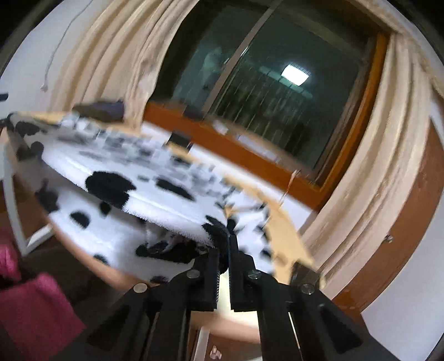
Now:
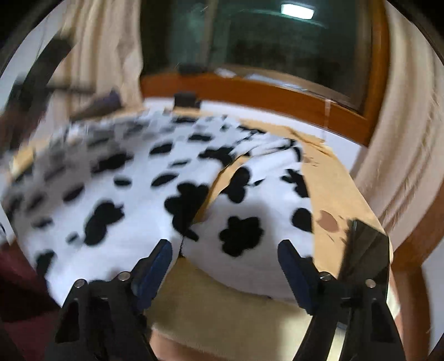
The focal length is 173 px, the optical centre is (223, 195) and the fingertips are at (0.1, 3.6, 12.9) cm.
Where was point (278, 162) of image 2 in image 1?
[253, 219]
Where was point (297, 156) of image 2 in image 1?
[265, 217]
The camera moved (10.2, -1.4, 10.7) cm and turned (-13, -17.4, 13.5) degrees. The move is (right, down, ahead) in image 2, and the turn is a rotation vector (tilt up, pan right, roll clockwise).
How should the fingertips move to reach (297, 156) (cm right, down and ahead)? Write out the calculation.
In image 1: (265, 217)
Lens distortion: too large to triangulate
Depth by eye ~ 27.1 cm
Right of the camera ~ 12.7 cm
Down from the camera ~ -6.7 cm
From the fingertips = (right, down, depth) - fingertips = (12.7, -6.7, 27.1) - (0.1, 3.6, 12.9) = (12.6, -10.3, 14.2) cm
Between the fingers? no
